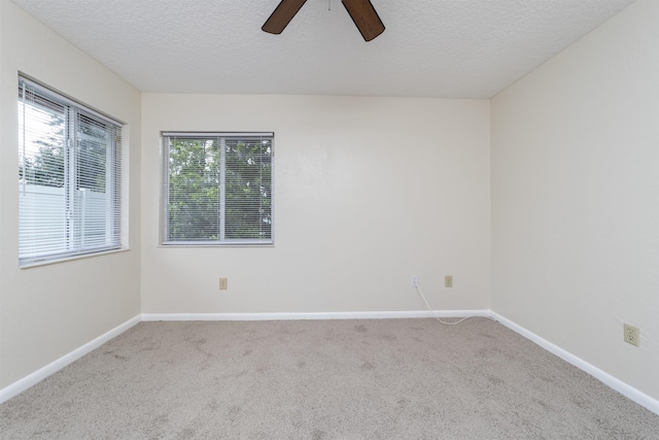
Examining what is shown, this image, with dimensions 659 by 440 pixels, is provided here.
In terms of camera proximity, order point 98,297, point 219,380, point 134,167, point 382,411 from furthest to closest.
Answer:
1. point 134,167
2. point 98,297
3. point 219,380
4. point 382,411

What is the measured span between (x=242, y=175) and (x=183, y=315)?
1.52 meters

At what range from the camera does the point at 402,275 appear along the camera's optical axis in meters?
2.74

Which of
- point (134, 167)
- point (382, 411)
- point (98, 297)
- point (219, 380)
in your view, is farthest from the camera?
point (134, 167)

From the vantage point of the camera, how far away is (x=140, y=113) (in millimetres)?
2621

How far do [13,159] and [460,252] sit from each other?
3503mm

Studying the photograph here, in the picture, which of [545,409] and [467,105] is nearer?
[545,409]

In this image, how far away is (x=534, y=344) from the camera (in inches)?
84.8

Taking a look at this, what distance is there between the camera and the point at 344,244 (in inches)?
107

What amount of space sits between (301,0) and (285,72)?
3.55 feet

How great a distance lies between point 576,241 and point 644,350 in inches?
27.4

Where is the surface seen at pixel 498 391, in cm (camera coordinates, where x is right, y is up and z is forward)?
(101, -102, 158)

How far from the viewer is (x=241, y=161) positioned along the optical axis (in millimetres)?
2727

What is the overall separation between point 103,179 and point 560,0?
348cm

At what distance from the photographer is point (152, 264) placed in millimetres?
2645

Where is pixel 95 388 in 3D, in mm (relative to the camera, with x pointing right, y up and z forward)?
(-1420, -1024, 1606)

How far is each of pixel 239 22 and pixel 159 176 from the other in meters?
1.69

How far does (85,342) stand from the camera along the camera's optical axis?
202 centimetres

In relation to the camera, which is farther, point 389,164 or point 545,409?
point 389,164

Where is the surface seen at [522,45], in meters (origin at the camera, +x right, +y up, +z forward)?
(1.37, 1.23, 1.88)

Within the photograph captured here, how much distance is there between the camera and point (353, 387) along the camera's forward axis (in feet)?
5.28

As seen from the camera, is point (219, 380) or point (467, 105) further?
point (467, 105)

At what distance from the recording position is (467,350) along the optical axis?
81.0 inches
